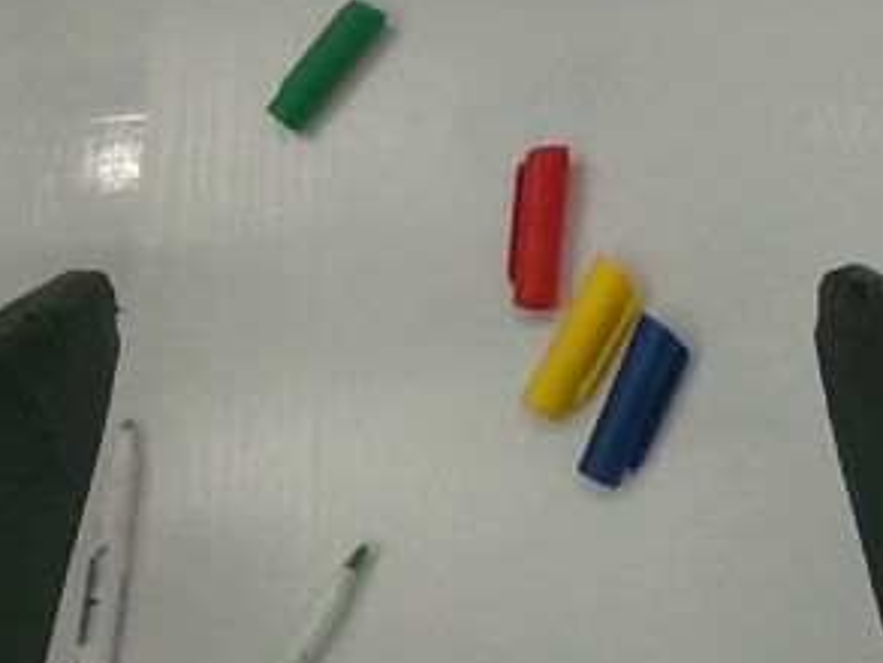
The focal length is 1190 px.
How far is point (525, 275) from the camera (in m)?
0.30
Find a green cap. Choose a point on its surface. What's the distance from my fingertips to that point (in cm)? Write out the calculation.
Where the fingertips would meet: pixel (463, 295), depth ≈ 15.0 cm
Green cap: pixel (354, 25), depth ≈ 33.3 cm
Forward = object depth − fingertip depth = 33.3 − 15.0 = 18.3 cm
Right of the fingertips ≈ -3.2 cm
Down from the fingertips ≈ -5.6 cm
Distance = √(forward² + right² + down²) = √(18.3² + (-3.2)² + (-5.6)²) = 19.4 cm
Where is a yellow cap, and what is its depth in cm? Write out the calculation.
Pixel: (604, 311)
Edges: (544, 413), (624, 271)
Apparent span = √((624 − 544)² + (413 − 271)²) = 163 px
Actual span ≈ 4.0 cm
Distance from the camera = focal length × actual span / apparent span = 1190 × 4.0 / 163 = 29.2 cm
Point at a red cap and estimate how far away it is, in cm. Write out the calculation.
Pixel: (534, 251)
Edges: (531, 308), (543, 146)
Apparent span = √((543 − 531)² + (308 − 146)²) = 162 px
Actual span ≈ 4.2 cm
Distance from the camera = focal length × actual span / apparent span = 1190 × 4.2 / 162 = 30.9 cm
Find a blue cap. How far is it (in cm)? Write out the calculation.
Pixel: (655, 357)
Edges: (604, 482), (668, 329)
Apparent span = √((668 − 604)² + (482 − 329)²) = 166 px
Actual span ≈ 4.0 cm
Distance from the camera = focal length × actual span / apparent span = 1190 × 4.0 / 166 = 28.7 cm
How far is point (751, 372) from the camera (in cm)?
28.7
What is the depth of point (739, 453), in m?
0.28
